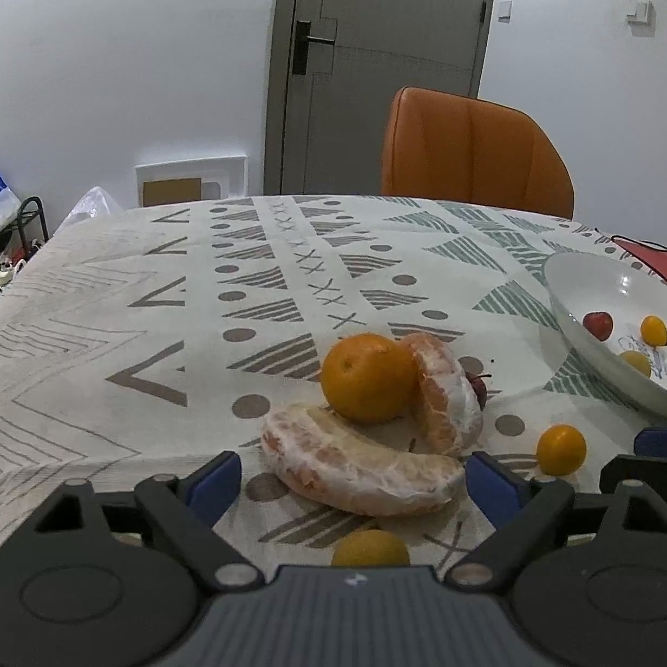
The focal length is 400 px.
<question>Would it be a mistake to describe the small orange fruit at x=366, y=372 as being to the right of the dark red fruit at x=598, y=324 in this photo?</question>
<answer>yes</answer>
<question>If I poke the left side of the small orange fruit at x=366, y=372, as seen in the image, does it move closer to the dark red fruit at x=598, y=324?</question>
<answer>yes</answer>
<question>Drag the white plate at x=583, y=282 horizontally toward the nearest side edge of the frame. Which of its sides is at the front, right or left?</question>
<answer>right</answer>
